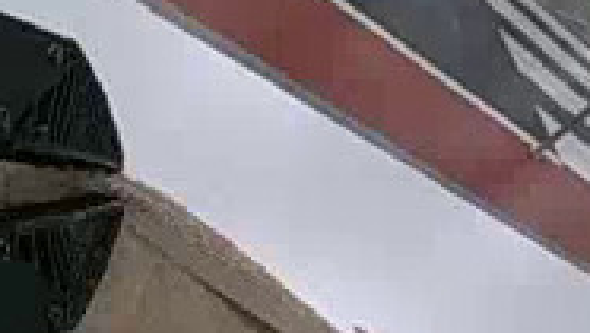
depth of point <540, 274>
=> Roughly 589 mm from the viewpoint.
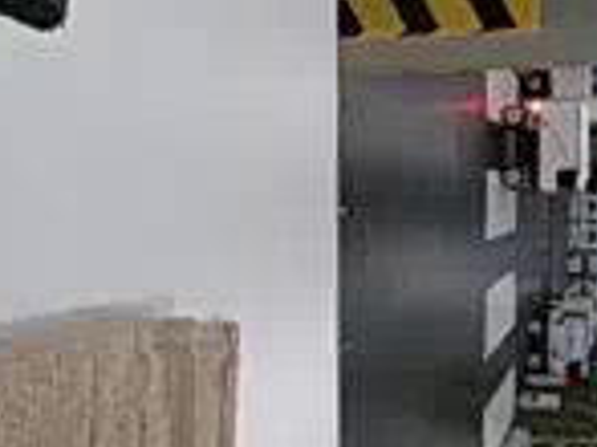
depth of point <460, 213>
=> Roughly 5626 mm from the viewpoint.
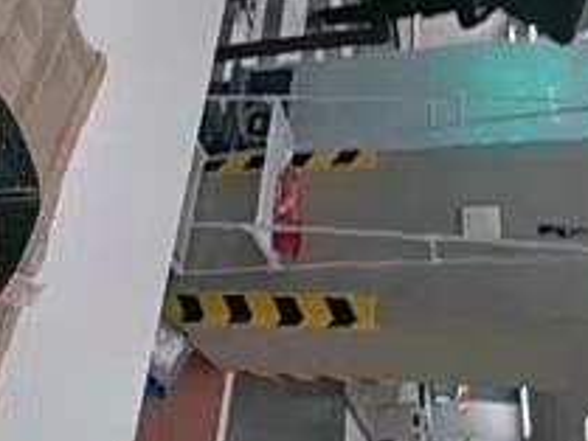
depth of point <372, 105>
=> Roughly 2537 mm from the viewpoint.
